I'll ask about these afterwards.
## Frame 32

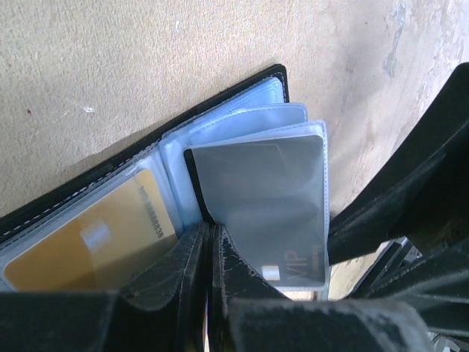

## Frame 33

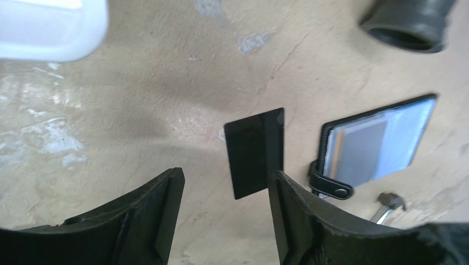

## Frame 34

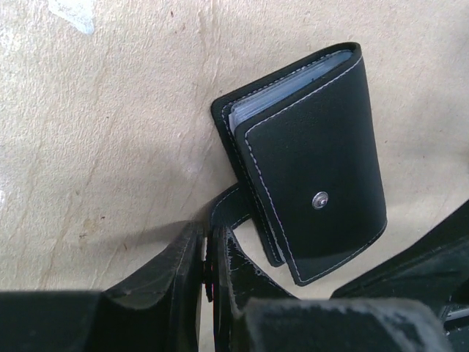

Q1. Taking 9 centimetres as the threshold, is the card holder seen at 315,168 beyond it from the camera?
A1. yes

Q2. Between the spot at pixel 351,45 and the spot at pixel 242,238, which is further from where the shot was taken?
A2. It's the spot at pixel 242,238.

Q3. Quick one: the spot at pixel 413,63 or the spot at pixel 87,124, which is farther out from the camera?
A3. The spot at pixel 413,63 is further.

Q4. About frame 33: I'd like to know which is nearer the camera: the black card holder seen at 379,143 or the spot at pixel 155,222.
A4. The spot at pixel 155,222, by the look of it.

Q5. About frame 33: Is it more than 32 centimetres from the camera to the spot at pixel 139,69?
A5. no

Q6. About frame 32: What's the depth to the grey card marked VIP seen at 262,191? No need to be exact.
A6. I'd estimate 13 centimetres.

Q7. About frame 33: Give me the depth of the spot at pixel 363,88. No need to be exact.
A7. 22 centimetres.

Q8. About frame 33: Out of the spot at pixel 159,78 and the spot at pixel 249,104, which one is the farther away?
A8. The spot at pixel 249,104 is the more distant one.

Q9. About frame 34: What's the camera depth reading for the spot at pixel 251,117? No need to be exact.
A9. The spot at pixel 251,117 sits about 12 centimetres away.

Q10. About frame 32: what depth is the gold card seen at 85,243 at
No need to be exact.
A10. About 10 centimetres.

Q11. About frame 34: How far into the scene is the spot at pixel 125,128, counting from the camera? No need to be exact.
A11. Estimated at 13 centimetres.

